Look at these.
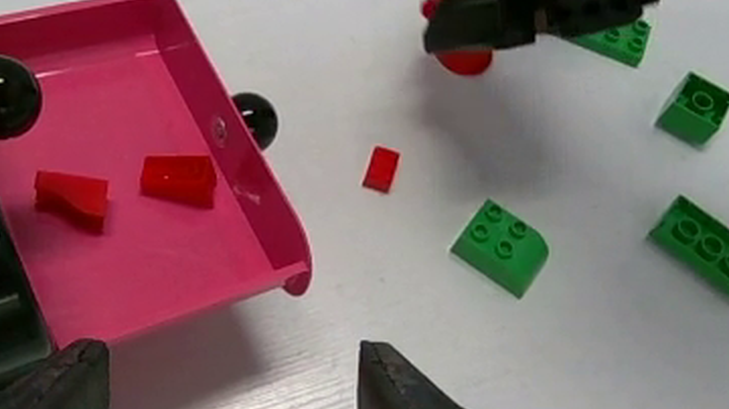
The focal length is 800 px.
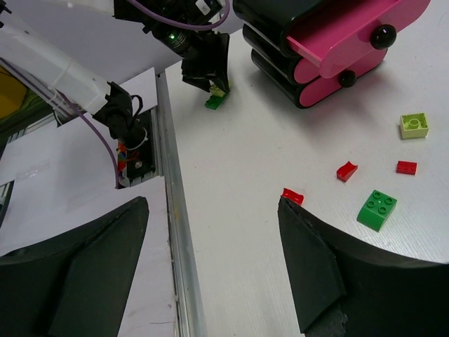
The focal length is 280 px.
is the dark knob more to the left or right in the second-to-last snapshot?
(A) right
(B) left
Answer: (B) left
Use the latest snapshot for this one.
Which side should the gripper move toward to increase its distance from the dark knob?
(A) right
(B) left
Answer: (B) left
